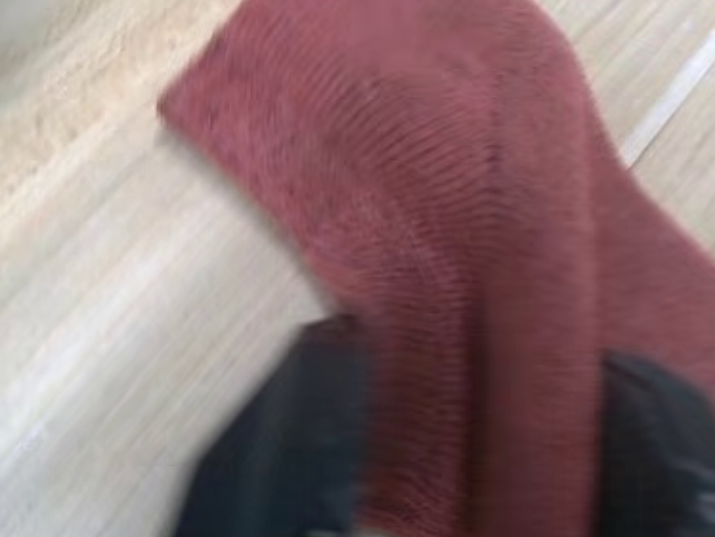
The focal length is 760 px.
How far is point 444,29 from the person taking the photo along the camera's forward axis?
0.123 metres

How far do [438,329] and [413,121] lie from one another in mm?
31

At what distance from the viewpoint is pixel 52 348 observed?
12.0 centimetres

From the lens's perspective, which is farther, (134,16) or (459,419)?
(134,16)

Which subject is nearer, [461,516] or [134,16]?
[461,516]

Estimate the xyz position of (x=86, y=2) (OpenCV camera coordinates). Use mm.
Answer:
(-53, -52, 156)

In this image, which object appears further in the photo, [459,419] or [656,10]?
[656,10]

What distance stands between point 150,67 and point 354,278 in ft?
0.224

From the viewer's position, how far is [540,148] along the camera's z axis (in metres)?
0.109

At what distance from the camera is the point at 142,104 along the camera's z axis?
0.471ft

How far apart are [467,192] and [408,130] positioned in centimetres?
1.3

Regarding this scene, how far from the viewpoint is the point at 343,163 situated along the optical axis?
113 millimetres

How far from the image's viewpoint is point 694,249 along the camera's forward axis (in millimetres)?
116

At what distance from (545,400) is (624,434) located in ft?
0.036

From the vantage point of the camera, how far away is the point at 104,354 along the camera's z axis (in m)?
0.120

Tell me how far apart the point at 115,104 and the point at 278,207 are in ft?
0.156

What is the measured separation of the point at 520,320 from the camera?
9.4 cm

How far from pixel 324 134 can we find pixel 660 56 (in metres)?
0.084

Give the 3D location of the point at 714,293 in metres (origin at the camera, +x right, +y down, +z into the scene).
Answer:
(0.054, 0.004, 0.112)

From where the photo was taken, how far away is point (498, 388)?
9.2 cm

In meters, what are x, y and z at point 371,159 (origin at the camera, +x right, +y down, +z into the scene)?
(0.002, -0.016, 0.111)
